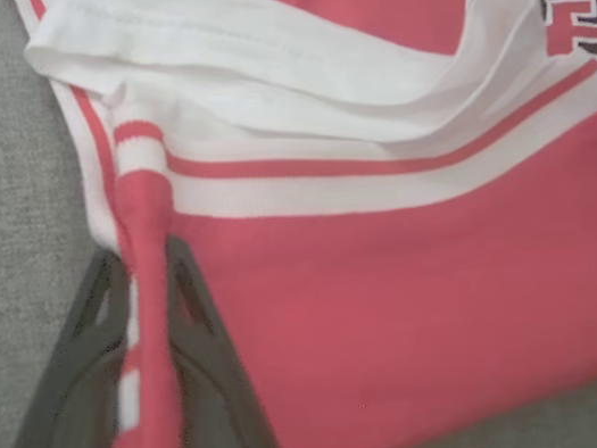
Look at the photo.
The surface at (440,99) nearer to the lens than the surface at (48,283)? Return a boolean. -> False
What's the depth to the surface at (519,175)? No need to be exact. -> Approx. 162 millimeters.
Estimate the distance from the camera to the surface at (401,85). No need to be exact. -> Approx. 158 millimeters.
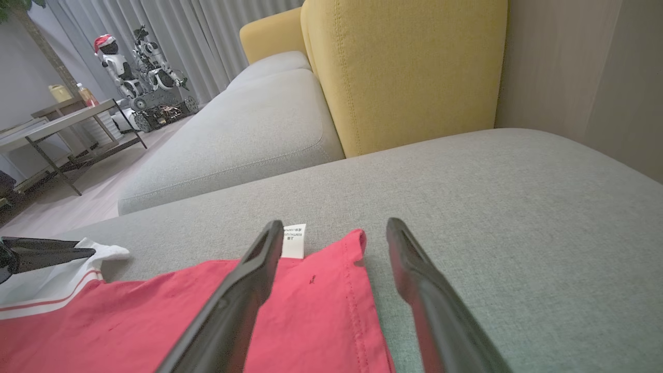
The surface at (96,73) nearer to the lens than the surface at (307,264)? Return a boolean. -> False
What's the depth to the surface at (274,34)? No need to be exact. -> Approx. 2342 millimeters.
Estimate the distance from the camera to the surface at (597,244). No need to be exact. -> Approx. 182 millimeters.
